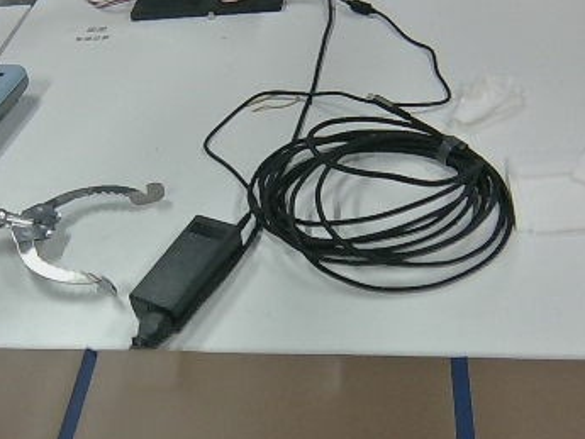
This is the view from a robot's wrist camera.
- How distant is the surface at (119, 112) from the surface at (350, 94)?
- Approximately 25.3 cm.
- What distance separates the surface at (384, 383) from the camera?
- Somewhere near 47.6 cm.
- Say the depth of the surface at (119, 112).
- It's 87.1 cm away.
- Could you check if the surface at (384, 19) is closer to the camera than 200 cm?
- Yep.
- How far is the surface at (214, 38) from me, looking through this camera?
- 97.2 cm, roughly.
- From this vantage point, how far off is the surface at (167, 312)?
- I'd say 60.7 cm.
